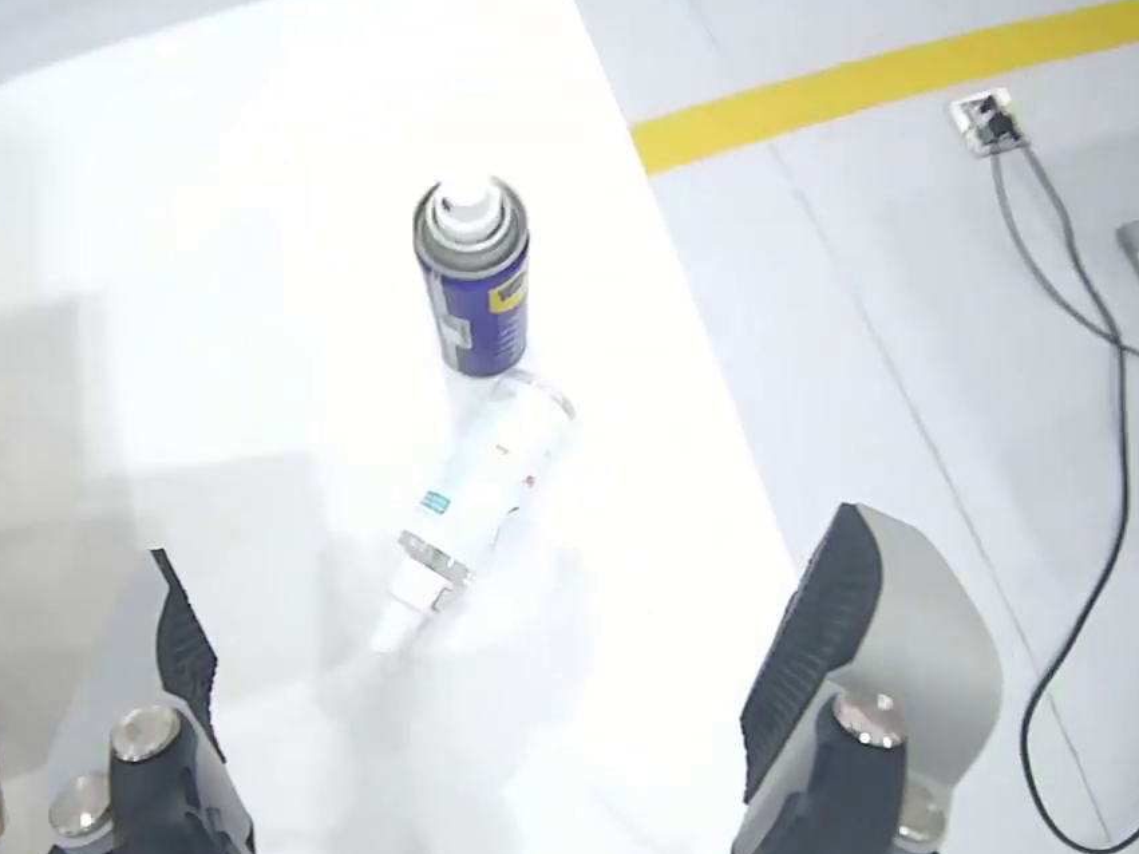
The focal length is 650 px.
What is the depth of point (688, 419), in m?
0.32
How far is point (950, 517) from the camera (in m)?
0.90
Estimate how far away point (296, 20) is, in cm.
37.4
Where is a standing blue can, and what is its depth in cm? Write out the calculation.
Position in the image: (475, 280)
Endpoints: (423, 277), (528, 277)
Span in the image = 528 - 423 = 105 px
Physical span ~ 4.0 cm
Distance = focal length * physical span / span in the image = 650 * 4.0 / 105 = 24.8 cm
